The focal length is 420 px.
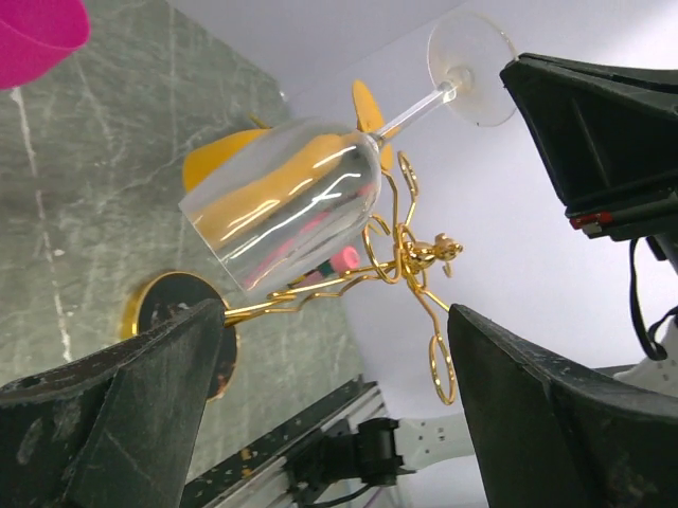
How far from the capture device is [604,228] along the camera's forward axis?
215 millimetres

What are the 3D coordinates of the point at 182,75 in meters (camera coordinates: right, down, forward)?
(-0.247, -0.289, 0.655)

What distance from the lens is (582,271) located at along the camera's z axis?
0.76 m

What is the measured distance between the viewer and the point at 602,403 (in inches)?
2.62

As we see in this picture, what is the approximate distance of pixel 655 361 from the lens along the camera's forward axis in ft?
1.18

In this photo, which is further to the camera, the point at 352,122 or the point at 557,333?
the point at 352,122

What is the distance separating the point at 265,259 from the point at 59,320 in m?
0.30

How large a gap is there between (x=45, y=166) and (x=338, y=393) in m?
0.60

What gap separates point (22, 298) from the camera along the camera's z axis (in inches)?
13.76

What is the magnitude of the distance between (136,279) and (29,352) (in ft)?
0.43

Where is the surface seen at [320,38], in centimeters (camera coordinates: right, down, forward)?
(-3.6, -45.7, 86.3)

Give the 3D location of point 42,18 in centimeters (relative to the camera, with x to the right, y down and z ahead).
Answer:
(-21.3, -17.2, 29.7)

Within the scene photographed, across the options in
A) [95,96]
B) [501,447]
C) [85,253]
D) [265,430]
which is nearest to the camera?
[501,447]

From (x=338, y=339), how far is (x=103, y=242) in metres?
0.51

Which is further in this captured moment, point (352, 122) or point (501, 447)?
point (352, 122)

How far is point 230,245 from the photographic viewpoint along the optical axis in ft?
0.54

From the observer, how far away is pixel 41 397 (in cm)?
6.1

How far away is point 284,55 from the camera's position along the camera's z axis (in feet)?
2.93

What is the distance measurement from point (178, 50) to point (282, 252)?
64.1 centimetres

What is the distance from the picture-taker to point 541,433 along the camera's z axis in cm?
8.3

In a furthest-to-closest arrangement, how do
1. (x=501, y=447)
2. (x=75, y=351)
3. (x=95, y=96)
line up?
(x=95, y=96) > (x=75, y=351) > (x=501, y=447)

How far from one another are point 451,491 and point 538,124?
872 millimetres

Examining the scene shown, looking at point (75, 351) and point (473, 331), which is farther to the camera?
point (75, 351)
